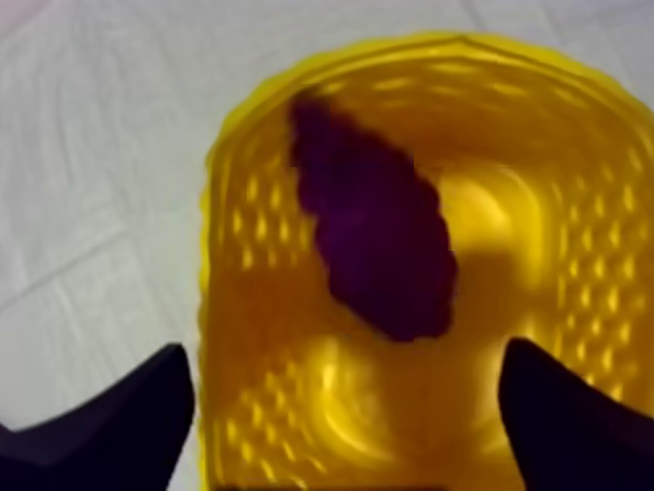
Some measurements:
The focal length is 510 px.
Comparing how far the spot at pixel [487, 48] and the spot at pixel [163, 314] are from the camera, the nearer is the spot at pixel [487, 48].
Comparing how far the spot at pixel [321, 367] and the spot at pixel [35, 54] are from the camera, the nearer is the spot at pixel [321, 367].
Comparing how far the spot at pixel [154, 253] and the spot at pixel [248, 346] are from the camera, the nearer is the spot at pixel [248, 346].
The spot at pixel [146, 201] is at a depth of 297mm.
The actual distance between the spot at pixel [35, 54] and the spot at pixel [163, 314] is close to 220mm.
A string stretched from the spot at pixel [146, 201] to the spot at pixel [487, 48] would measure 216mm.
Measured in 3D, the distance from the spot at pixel [321, 367] to the spot at pixel [248, 346] is 57mm.
